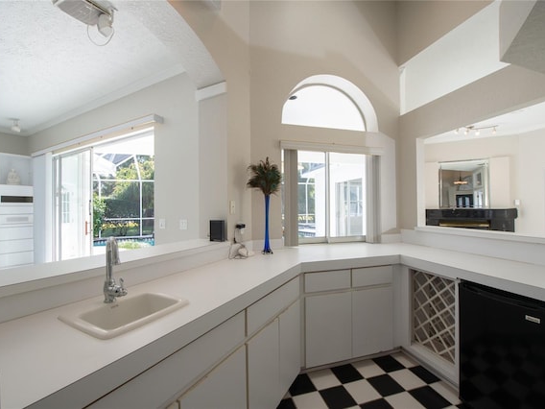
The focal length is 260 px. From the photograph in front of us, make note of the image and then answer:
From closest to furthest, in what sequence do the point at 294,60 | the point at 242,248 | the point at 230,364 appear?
the point at 230,364 < the point at 242,248 < the point at 294,60

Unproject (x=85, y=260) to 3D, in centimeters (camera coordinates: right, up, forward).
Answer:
(-98, -29, 139)

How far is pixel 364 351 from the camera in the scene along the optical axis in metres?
2.08

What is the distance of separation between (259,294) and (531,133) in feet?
20.4

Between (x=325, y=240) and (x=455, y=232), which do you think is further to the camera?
(x=325, y=240)

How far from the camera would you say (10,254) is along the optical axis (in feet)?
15.6

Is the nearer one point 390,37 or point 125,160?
point 390,37

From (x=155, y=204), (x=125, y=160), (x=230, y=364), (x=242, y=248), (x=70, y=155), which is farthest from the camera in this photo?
(x=125, y=160)

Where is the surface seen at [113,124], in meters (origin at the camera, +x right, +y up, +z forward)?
(-2.12, 1.07, 3.55)

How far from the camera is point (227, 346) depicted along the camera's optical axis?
3.75 ft

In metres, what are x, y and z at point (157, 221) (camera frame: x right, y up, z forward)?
(-1.40, -0.21, 3.22)

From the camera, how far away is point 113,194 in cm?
665

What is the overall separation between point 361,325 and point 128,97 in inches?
149

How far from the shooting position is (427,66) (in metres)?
3.10

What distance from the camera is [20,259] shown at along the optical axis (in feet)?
16.2

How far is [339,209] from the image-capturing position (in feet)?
10.4

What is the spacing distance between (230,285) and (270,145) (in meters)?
1.60

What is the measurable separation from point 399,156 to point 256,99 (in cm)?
180

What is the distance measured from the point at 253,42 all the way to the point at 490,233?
2725mm

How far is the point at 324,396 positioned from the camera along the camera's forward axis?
1.75 meters

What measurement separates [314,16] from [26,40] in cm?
277

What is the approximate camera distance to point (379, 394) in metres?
1.74
